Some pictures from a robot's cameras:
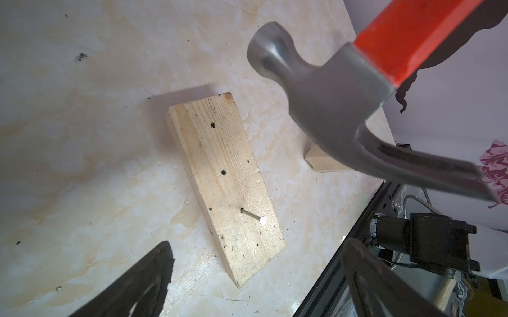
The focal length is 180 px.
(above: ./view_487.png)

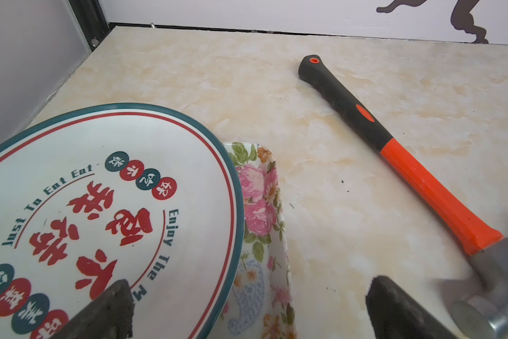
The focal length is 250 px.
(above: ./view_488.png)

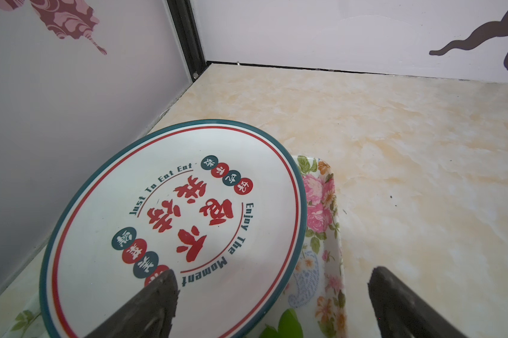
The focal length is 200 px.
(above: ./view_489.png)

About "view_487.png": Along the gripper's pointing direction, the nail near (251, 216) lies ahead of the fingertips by 0.090 m.
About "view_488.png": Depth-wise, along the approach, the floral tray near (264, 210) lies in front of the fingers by 0.084 m.
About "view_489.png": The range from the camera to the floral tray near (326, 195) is 0.189 m.
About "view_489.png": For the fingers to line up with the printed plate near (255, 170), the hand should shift 0.015 m to the left.
